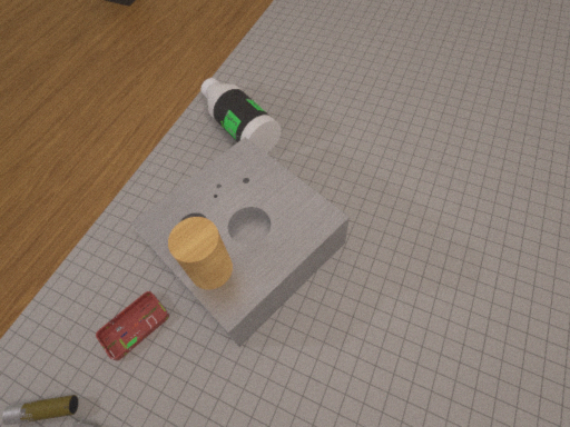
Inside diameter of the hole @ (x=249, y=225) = 4.7 centimetres
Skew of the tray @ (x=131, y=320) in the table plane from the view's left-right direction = 43 deg
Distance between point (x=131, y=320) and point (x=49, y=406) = 10.5 centimetres
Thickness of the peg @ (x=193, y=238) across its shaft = 4.4 centimetres
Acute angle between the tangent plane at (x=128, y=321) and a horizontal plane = 1 deg
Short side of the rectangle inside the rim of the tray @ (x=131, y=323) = 3.7 centimetres
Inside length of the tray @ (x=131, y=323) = 6.9 centimetres
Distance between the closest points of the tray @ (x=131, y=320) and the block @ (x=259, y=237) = 3.1 centimetres
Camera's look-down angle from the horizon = 59 deg
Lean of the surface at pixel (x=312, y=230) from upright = 90 deg
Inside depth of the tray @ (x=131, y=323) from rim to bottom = 0.8 centimetres
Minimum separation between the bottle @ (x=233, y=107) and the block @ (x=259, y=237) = 0.8 centimetres
